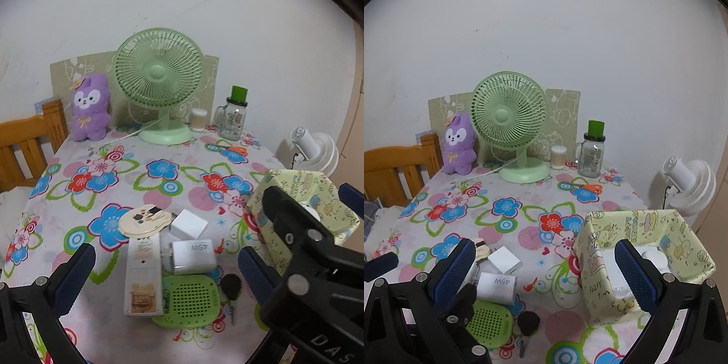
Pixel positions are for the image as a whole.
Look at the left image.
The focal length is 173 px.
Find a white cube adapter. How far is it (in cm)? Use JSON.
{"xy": [188, 224], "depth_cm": 25.1}
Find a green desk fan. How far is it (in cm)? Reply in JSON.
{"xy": [161, 86], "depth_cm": 33.0}
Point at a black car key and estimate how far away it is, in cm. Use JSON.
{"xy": [231, 288], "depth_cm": 19.8}
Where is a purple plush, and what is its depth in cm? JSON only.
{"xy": [89, 109], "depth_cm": 43.0}
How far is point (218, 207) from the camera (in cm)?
30.9
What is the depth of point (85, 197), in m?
0.313
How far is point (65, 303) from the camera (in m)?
0.064
